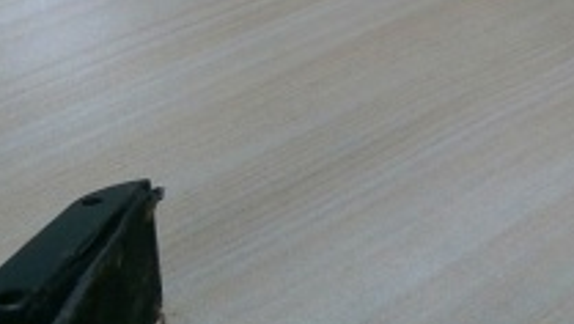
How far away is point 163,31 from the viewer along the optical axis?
0.658ft

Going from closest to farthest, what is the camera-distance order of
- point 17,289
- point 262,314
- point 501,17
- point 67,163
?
point 17,289
point 262,314
point 67,163
point 501,17

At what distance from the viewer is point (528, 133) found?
0.556ft

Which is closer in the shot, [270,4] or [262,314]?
[262,314]

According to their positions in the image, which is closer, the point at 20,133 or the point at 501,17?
the point at 20,133

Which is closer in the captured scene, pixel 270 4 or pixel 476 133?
pixel 476 133

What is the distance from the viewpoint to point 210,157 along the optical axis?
0.168m

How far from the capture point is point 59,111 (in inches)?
7.09

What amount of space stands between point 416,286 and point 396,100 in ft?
0.202

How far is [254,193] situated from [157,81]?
0.052 metres

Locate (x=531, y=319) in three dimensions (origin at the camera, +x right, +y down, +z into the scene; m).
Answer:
(0.058, 0.037, 0.135)

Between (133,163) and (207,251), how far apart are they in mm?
36

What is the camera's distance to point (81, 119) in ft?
0.584

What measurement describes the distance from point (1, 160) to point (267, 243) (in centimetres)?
7.8

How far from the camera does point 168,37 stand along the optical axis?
0.199 m

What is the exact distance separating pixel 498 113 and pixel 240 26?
8.9 centimetres

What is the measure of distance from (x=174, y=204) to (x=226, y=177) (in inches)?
0.61

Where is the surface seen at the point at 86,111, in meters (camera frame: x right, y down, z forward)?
(-0.058, -0.015, 0.180)

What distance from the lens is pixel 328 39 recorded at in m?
0.196

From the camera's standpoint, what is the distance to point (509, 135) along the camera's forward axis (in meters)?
0.169

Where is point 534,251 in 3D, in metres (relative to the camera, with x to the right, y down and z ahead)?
(0.063, 0.023, 0.146)

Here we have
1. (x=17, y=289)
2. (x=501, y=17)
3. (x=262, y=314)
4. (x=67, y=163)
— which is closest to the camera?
(x=17, y=289)

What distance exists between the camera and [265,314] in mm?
139
